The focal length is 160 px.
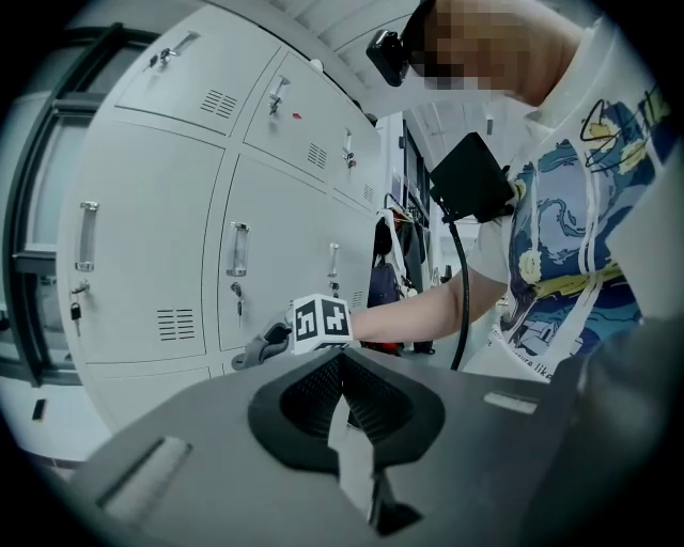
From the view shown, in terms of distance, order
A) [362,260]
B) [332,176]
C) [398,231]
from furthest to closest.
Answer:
[398,231], [362,260], [332,176]

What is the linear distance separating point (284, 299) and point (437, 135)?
5492 mm

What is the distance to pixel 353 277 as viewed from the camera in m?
0.611

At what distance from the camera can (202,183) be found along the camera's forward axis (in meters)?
0.220

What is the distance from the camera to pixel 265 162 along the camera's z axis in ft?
1.002

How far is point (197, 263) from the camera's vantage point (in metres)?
0.237

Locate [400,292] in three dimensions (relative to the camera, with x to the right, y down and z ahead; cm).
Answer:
(41.9, 15.4, 113.3)

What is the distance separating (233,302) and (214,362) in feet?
0.466

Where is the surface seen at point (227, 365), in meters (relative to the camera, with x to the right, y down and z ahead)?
(-0.259, 0.213, 0.286)

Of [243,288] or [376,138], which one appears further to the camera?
[376,138]

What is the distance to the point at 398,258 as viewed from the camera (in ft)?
3.878

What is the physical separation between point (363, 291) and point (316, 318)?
0.489m

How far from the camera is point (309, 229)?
0.429m

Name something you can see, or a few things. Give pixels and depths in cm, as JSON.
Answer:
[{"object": "cloth", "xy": [257, 350], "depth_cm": 25.4}]

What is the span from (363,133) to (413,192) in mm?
3264

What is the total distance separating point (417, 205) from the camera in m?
3.573

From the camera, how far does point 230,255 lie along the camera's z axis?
11.17 inches

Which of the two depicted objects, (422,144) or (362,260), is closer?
(362,260)
